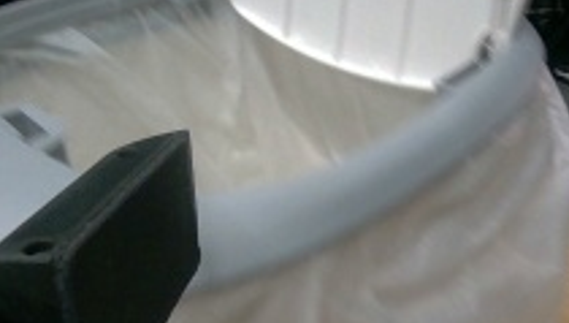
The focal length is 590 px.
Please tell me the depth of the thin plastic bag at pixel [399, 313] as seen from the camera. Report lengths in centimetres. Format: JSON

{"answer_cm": 14.9}

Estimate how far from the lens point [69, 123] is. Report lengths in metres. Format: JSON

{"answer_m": 0.278}

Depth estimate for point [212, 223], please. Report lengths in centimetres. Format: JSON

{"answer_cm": 12.6}

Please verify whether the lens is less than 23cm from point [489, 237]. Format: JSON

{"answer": true}

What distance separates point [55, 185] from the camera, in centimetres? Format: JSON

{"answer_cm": 13.9}

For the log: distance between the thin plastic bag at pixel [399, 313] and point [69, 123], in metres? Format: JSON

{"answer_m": 0.187}

